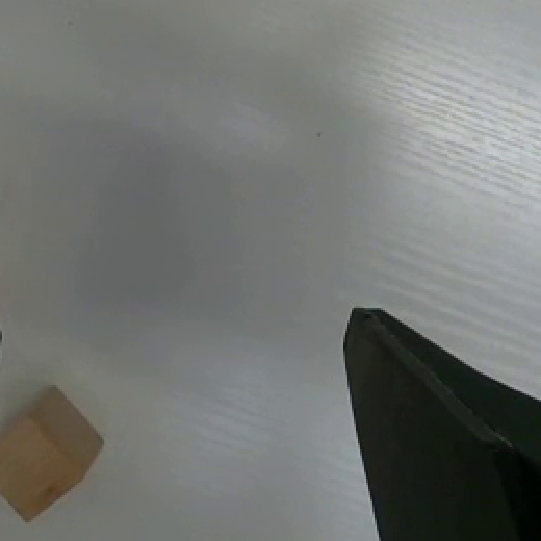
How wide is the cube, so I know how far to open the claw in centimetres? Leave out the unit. 4
